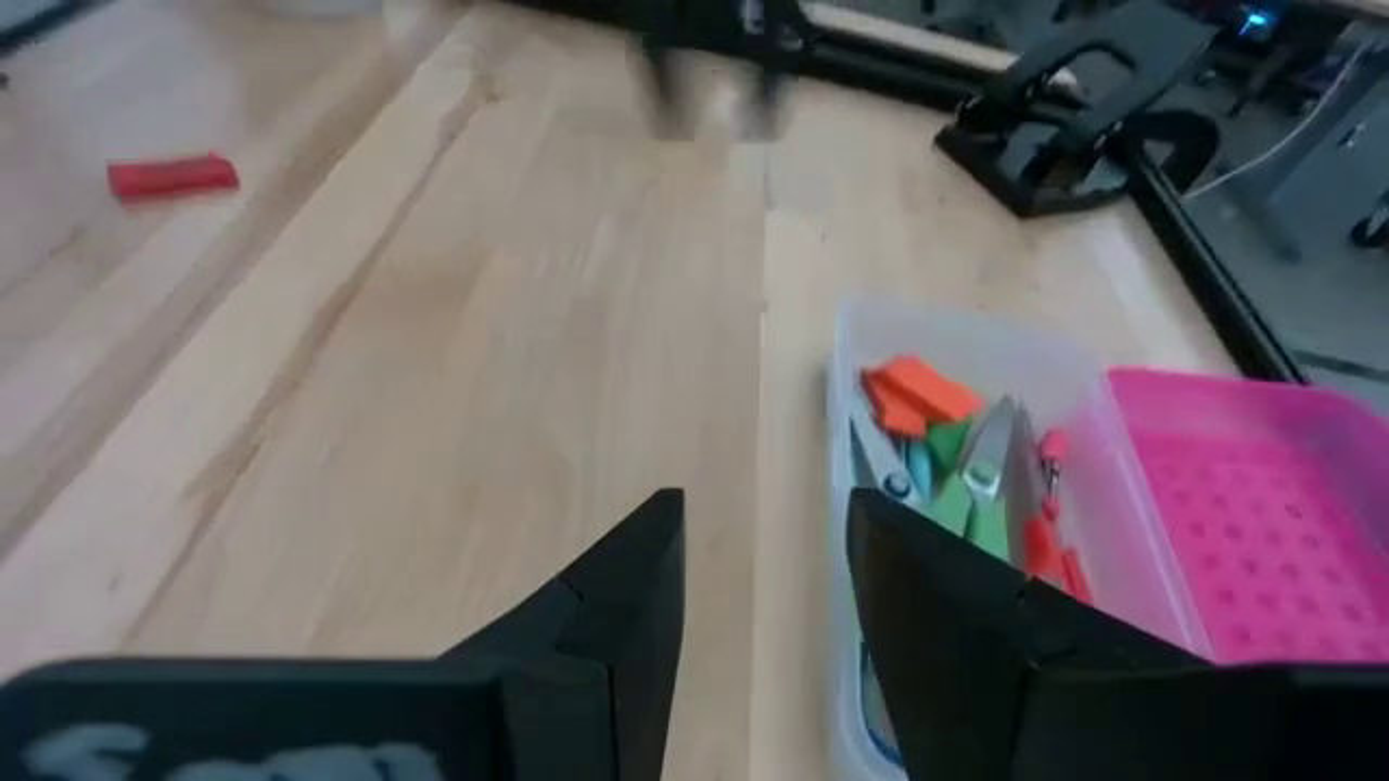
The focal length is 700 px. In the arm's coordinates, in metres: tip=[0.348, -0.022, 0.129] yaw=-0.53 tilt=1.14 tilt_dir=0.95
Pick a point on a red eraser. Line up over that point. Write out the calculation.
Red eraser: at (196, 174)
Spot straight below the gripper: (638, 777)
Offset right in the image ≈ -0.231 m
Offset up in the image ≈ 0.245 m
Image right, in the arm's axes = (cos(yaw), sin(yaw)) = (cos(-0.53), sin(-0.53)) = (0.863, -0.506)
Image up, in the arm's axes = (-sin(yaw), cos(yaw)) = (0.506, 0.863)
Move = offset right × image right + offset up × image up = -0.231 × (0.863, -0.506) + 0.245 × (0.506, 0.863) = (-0.075, 0.328) m
Goal = tip + move = (0.348, -0.022) + (-0.075, 0.328) = (0.273, 0.306) m
Distance to move = √((-0.075)² + 0.328²) = 0.336 m
Lined up already (within 0.02 m)? 0.336 ≥ 0.02, so no
